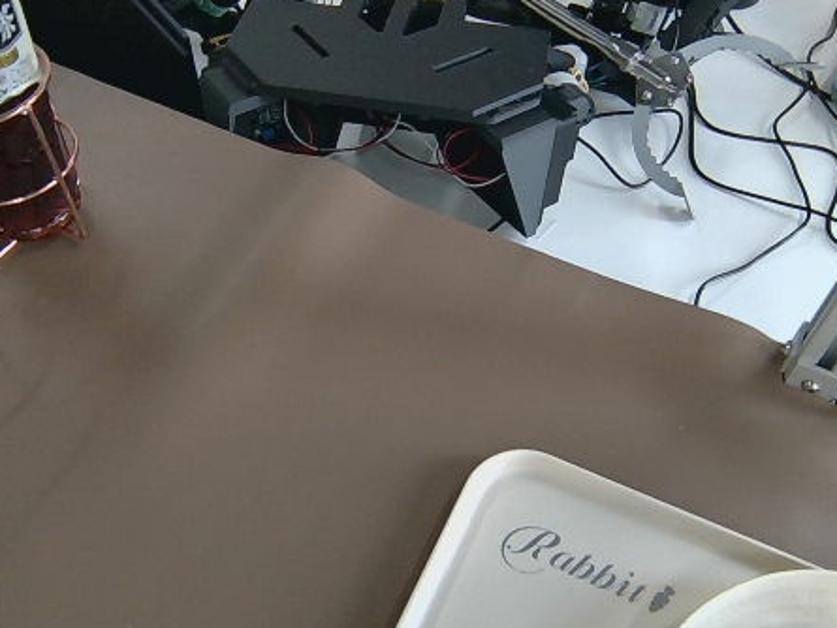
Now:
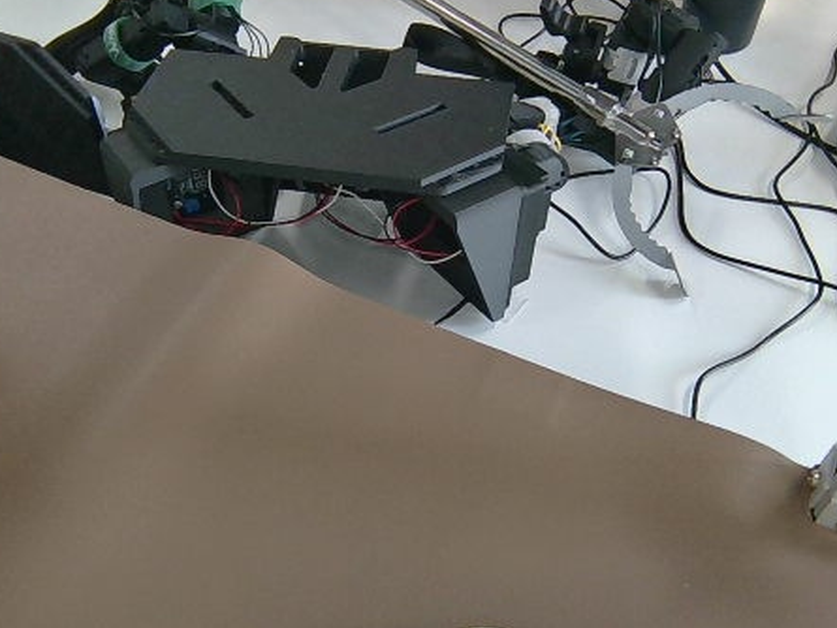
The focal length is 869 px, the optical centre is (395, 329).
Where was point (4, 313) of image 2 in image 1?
[131, 214]
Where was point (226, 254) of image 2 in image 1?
[311, 169]
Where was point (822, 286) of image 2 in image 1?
[810, 213]
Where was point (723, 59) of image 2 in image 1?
[734, 13]
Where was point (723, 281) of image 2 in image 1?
[724, 207]
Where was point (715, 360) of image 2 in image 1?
[715, 272]
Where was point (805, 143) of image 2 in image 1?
[804, 90]
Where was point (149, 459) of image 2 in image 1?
[258, 327]
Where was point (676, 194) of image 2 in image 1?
[687, 132]
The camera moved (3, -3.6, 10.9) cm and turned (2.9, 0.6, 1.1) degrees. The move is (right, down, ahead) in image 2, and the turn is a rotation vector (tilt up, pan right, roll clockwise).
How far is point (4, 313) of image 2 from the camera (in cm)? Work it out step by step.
In image 1: (131, 214)
Lens distortion: small
With the camera's turn undone = (131, 214) rotated by (-2.9, -0.6, -1.1) degrees = (121, 263)
Shift in x = 121 − 4 = 117 px
Pixels from centre = 121 − 395 = -274 px
Depth = (focal length × move right − pixels from centre × move ahead) ÷ shift = (869 × 3 − (-274) × 10.9) ÷ 117 = (2607 − (-2986.6)) ÷ 117 = 5593.6 ÷ 117 = 47.8 cm
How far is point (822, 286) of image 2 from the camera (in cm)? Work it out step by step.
In image 1: (810, 213)
Lens distortion: small
With the camera's turn undone = (810, 213) rotated by (-2.9, -0.6, -1.1) degrees = (795, 250)
Shift in y = 250 − 286 = -36 px
Pixels from centre = 250 − 329 = -79 px
Depth = (focal length × move down − pixels from centre × move ahead) ÷ shift = (869 × (-3.6) − (-79) × 10.9) ÷ (-36) = (-3128.4 − (-861.1)) ÷ (-36) = -2267.3 ÷ (-36) = 63.0 cm
